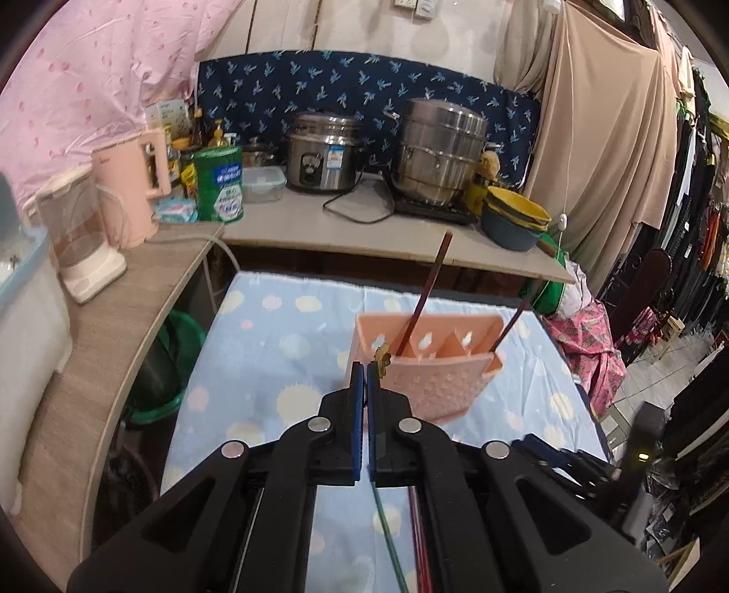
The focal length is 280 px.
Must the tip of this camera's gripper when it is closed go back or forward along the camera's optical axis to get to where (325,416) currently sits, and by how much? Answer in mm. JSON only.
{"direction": "back", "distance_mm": 46}

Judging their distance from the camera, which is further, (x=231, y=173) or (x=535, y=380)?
(x=231, y=173)

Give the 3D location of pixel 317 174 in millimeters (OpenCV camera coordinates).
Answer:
(-146, -371, 797)

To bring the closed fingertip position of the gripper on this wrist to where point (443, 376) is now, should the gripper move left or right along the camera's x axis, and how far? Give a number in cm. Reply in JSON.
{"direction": "right", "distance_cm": 7.9}

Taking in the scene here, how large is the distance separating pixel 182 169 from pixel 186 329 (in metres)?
0.546

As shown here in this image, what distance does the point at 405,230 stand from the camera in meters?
0.751

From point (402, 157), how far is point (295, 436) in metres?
0.851

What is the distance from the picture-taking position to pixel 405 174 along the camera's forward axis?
793 mm

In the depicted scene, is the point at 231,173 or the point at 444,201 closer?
the point at 231,173

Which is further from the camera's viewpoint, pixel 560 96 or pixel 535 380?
pixel 560 96

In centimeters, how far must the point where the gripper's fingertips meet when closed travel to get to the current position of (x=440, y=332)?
20.8

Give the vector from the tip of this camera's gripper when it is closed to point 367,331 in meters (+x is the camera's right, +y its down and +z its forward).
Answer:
(0.003, 0.001, 0.155)

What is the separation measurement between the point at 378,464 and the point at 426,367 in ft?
0.621

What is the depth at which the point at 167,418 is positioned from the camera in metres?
0.444

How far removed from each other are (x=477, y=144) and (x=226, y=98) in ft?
3.186

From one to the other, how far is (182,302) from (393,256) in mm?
578

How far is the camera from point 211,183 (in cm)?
54.3

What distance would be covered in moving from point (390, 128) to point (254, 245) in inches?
29.72

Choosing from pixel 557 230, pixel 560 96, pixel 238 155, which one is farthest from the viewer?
pixel 557 230

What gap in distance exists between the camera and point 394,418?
8.3 cm

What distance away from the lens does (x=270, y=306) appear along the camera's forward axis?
1.499 feet

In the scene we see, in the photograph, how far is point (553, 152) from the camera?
869mm

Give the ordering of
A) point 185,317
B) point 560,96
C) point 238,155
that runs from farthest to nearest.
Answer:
point 560,96 > point 185,317 > point 238,155

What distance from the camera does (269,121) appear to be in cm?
92.6

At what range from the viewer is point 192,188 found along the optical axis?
0.704 m

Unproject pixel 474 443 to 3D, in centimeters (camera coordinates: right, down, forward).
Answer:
(15.0, 20.1, 32.4)

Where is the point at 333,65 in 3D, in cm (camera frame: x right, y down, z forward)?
(-11.8, -86.1, 77.9)
